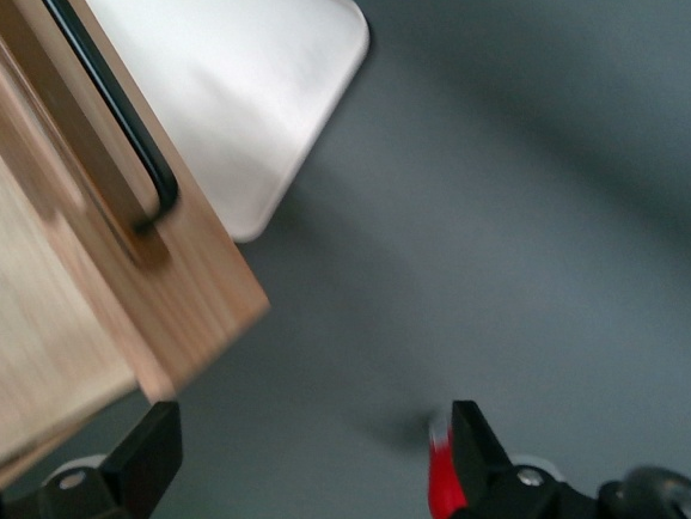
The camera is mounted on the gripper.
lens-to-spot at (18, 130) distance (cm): 19.4
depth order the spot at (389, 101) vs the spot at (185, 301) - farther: spot at (389, 101)
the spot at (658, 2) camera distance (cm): 39.2
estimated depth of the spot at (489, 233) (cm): 46.3
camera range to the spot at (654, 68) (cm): 40.4
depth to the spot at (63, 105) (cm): 20.5
